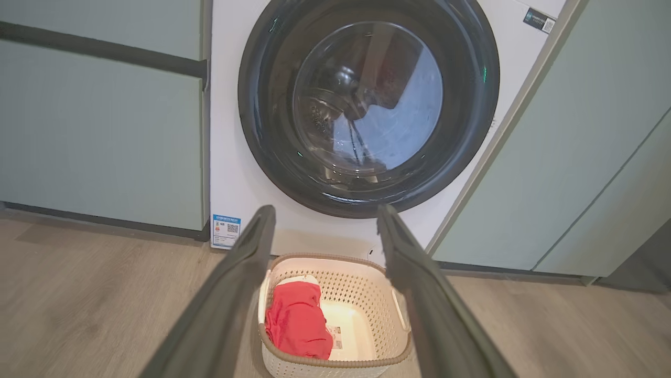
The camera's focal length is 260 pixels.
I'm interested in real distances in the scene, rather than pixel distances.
1. Calculate the distance from pixel 326,32 to pixel 70,14.
425 mm
2. How much distance lies between pixel 359,116 and pixel 230,91, point to point?
259 mm
3. So is pixel 326,32 further from the camera than 800 mm, would you say?
No
4. As seen in the photo, which lies farther from the camera: pixel 322,349 or pixel 440,224?
Pixel 440,224
